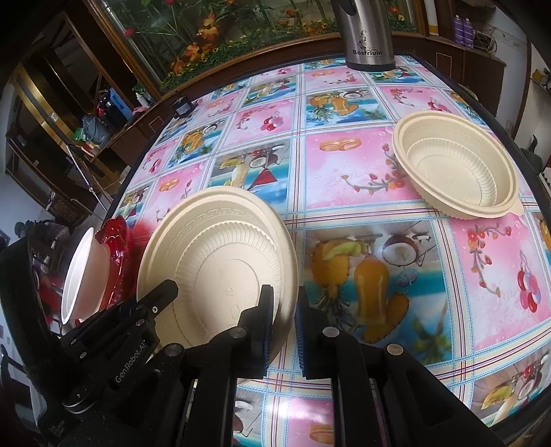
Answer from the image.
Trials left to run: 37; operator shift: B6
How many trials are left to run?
37 trials

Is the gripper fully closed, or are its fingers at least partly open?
At least partly open

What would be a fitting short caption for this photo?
Black gripper at a patterned table

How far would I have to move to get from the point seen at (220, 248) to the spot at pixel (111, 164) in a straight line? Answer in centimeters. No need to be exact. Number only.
231

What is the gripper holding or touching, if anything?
It is touching a cream-coloured bowl.

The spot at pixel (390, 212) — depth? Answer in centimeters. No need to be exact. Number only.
18

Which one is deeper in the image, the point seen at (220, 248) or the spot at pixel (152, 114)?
spot at pixel (152, 114)

